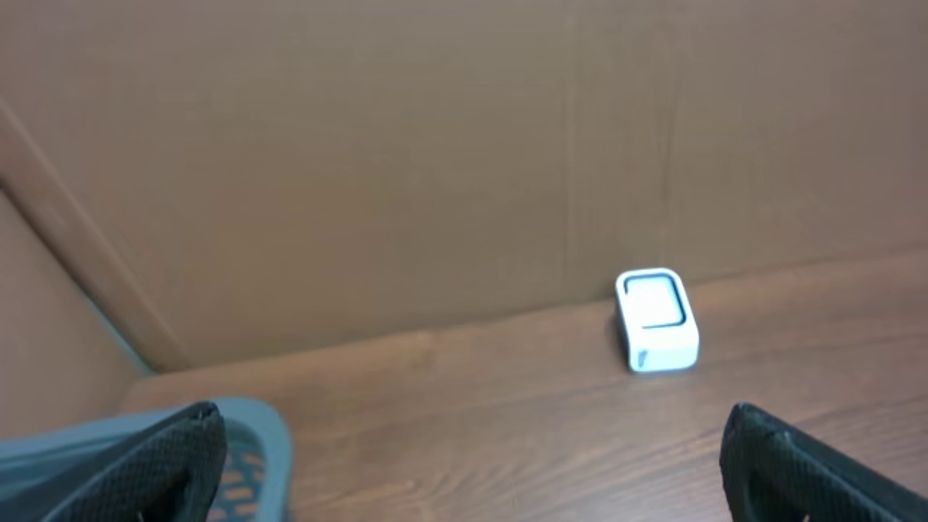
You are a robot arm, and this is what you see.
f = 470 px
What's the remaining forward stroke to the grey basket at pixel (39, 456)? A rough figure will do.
Something like 7 in.
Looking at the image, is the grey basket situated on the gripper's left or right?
Hmm, left.
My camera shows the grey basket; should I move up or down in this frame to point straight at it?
Down, in the camera frame.
